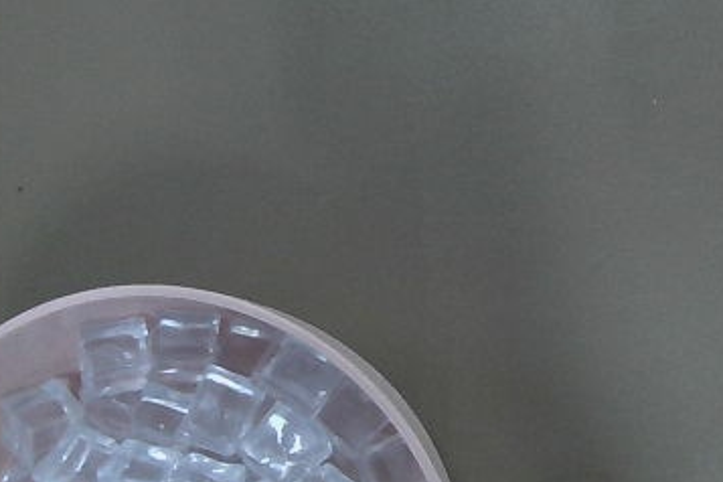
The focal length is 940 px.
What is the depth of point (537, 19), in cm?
36.1
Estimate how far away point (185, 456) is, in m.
0.328
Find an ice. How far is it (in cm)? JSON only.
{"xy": [112, 345], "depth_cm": 32.2}
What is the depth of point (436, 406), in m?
0.376
